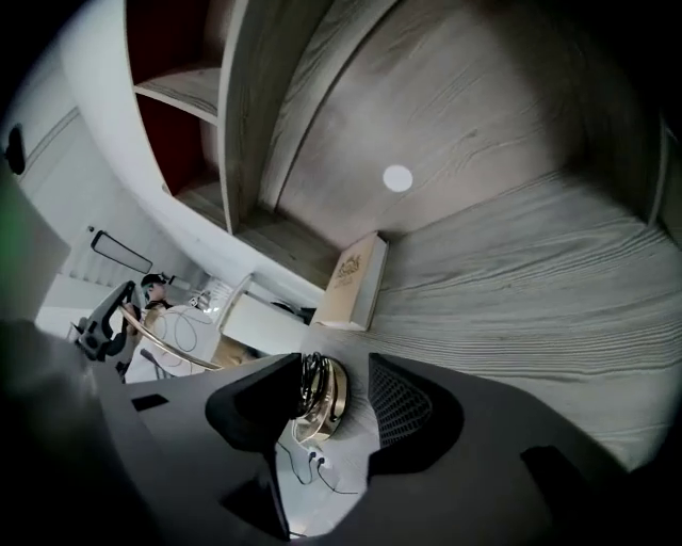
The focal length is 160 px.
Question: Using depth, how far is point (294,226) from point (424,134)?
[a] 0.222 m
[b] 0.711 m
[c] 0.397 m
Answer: c

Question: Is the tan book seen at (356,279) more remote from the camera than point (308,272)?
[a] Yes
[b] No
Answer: b

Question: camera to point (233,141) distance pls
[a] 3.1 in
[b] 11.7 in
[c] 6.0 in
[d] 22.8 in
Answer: c

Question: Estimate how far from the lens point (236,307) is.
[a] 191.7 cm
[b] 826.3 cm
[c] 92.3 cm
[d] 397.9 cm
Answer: c

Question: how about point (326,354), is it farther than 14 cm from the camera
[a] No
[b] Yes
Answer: b

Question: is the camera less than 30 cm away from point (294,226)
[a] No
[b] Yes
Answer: a

